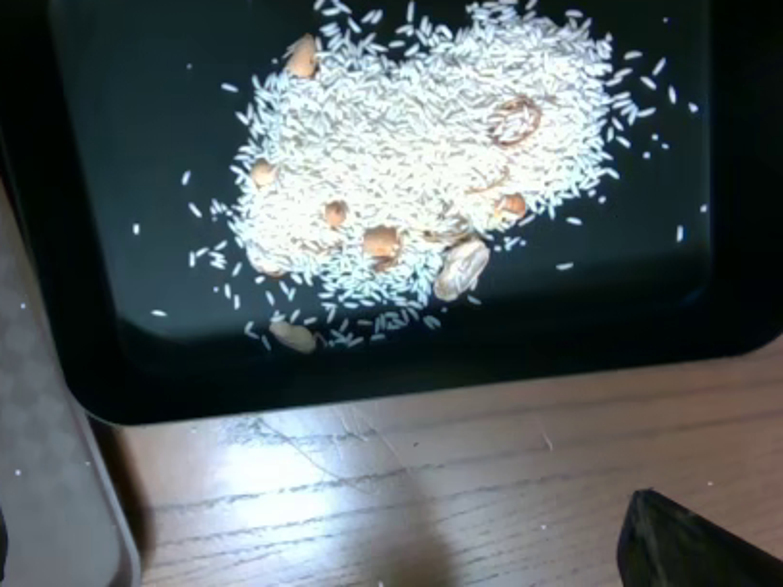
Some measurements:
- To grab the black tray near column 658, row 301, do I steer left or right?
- Should be right.
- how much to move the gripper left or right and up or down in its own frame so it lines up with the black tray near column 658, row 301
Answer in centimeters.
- Move 14.4 cm to the right and 3.0 cm down.
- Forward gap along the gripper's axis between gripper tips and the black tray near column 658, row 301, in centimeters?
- The black tray near column 658, row 301 is 16.3 cm ahead.
